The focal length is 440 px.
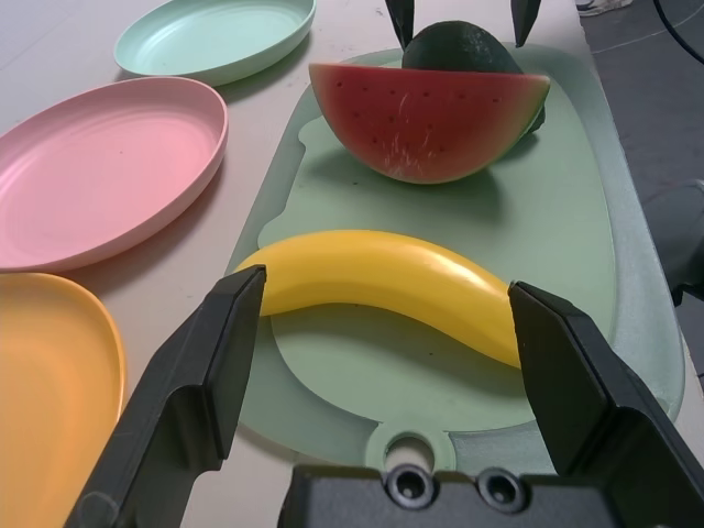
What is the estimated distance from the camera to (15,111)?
1.448 feet

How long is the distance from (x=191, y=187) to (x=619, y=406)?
0.270 meters

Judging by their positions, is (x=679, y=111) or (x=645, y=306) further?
(x=679, y=111)

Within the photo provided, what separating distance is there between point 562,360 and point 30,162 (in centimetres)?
42.3

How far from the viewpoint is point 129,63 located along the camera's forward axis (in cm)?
43.4

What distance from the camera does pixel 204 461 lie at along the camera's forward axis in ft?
0.289

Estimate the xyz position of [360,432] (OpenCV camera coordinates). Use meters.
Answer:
(0.004, 0.072, 0.187)

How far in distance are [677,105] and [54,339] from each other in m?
1.835

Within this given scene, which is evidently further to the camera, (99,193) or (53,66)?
(53,66)

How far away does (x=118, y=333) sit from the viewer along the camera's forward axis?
8.77 inches

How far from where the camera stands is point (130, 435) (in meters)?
0.068

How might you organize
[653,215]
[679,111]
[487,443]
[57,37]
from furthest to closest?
[679,111]
[57,37]
[653,215]
[487,443]

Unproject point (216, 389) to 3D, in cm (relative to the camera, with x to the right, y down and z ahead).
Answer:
(-2.6, 2.3, 8.2)

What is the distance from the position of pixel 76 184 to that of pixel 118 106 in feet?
0.299

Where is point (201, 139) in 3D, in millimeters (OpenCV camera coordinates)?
(-120, -102, 347)

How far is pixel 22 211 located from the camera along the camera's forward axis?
1.059ft

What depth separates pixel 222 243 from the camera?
28.0 centimetres

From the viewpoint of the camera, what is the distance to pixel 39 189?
33.9 cm

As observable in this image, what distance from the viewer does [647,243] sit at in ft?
0.735

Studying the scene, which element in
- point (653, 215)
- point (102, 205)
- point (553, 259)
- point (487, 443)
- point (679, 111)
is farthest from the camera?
point (679, 111)

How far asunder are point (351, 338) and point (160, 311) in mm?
119

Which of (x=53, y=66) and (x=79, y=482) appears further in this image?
(x=53, y=66)

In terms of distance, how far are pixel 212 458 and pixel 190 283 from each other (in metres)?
0.189
